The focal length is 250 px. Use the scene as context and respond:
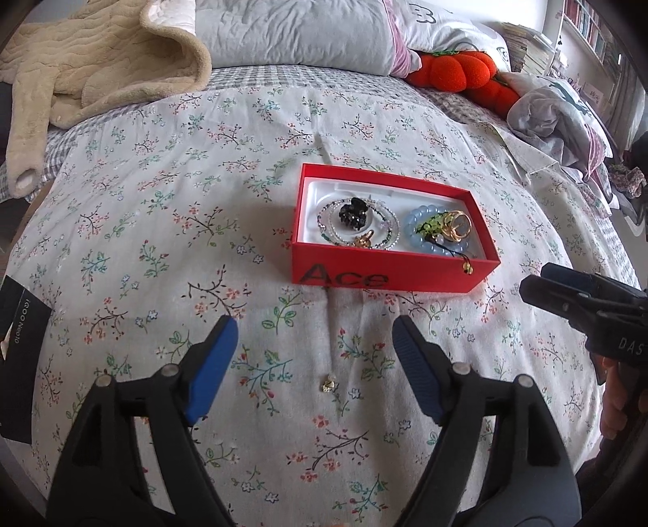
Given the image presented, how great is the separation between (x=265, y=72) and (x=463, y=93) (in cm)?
64.0

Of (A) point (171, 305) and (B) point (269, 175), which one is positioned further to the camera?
(B) point (269, 175)

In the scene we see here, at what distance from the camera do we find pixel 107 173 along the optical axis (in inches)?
11.22

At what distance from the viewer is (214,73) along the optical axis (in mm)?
481

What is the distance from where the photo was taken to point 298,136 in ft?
1.162

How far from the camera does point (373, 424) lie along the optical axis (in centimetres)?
14.9

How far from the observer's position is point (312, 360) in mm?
175

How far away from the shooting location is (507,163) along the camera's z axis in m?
0.390

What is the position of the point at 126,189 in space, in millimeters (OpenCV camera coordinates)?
(-246, -86, 252)

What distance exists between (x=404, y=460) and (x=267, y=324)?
5.94 inches

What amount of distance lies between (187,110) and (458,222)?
437mm

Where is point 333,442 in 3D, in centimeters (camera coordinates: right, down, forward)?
(1.5, 13.1, 13.9)

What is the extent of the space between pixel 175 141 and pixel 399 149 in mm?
375

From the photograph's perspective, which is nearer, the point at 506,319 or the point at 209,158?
the point at 506,319

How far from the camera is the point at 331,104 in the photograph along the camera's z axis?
37.3 cm

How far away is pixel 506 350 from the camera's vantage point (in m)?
0.178

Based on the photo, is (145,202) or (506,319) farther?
(145,202)

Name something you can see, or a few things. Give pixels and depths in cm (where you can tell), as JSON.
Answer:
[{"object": "red box", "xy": [344, 278], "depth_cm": 19.7}, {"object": "blue bead bracelet", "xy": [413, 223]}, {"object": "black card", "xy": [20, 324]}, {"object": "beige fleece garment", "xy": [81, 69]}]
